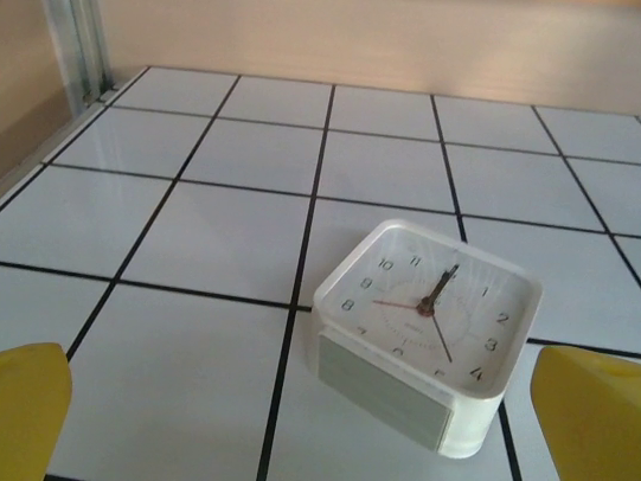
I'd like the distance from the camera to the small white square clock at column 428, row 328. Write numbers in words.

twenty centimetres

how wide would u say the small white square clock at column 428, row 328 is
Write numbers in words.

eight centimetres

